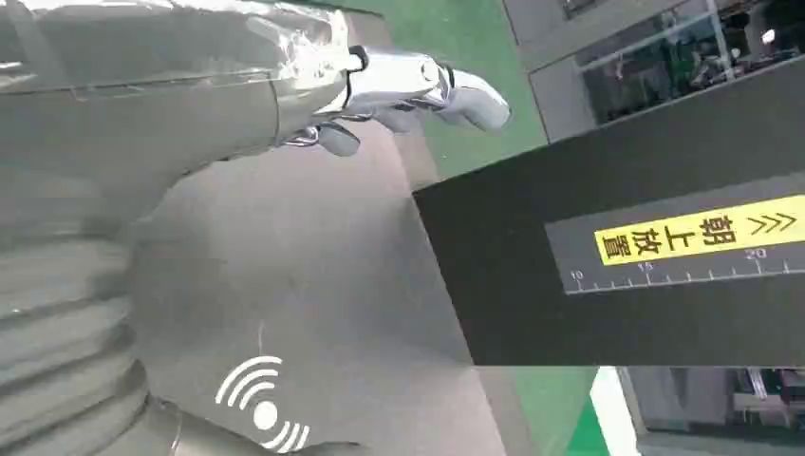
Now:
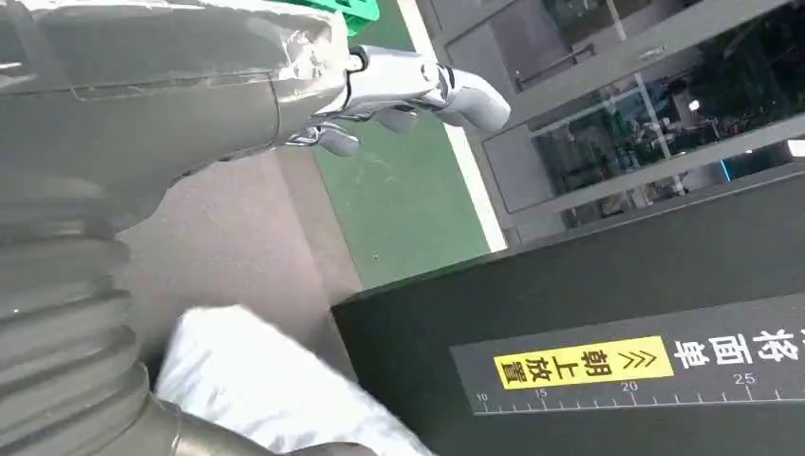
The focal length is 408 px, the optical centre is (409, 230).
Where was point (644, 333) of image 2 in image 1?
[783, 194]
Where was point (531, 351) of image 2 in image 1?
[639, 223]
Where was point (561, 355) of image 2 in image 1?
[675, 225]
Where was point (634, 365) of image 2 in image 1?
[766, 230]
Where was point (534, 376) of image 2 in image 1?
[640, 249]
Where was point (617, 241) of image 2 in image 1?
[767, 89]
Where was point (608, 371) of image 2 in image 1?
[731, 239]
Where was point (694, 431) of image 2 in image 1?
out of view
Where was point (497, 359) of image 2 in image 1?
[599, 234]
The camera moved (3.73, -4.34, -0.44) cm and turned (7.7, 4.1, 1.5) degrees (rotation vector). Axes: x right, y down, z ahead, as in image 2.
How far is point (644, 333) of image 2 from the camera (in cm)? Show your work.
Same point in image 1: (783, 194)
Lens distortion: small
With the camera's turn undone = (783, 194) rotated by (-7.7, -4.1, -1.5) degrees = (731, 241)
Parallax in y = 241 - 333 = -92 px
Pixels from centre = 241 - 230 = 11 px
Depth = (focal length · move down - pixels from centre · move ahead) / parallax = (408 · (-4.34) - 11 · (-0.44)) / (-92) = (-1770.72 - (-4.84)) / (-92) = -1765.88 / (-92) = 19.2 cm
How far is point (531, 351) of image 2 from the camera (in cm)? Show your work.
Same point in image 1: (639, 223)
Lens distortion: small
With the camera's turn undone = (639, 223) rotated by (-7.7, -4.1, -1.5) degrees = (604, 272)
Parallax in y = 272 - 351 = -79 px
Pixels from centre = 272 - 230 = 42 px
Depth = (focal length · move down - pixels from centre · move ahead) / parallax = (408 · (-4.34) - 42 · (-0.44)) / (-79) = (-1770.72 - (-18.48)) / (-79) = -1752.24 / (-79) = 22.2 cm
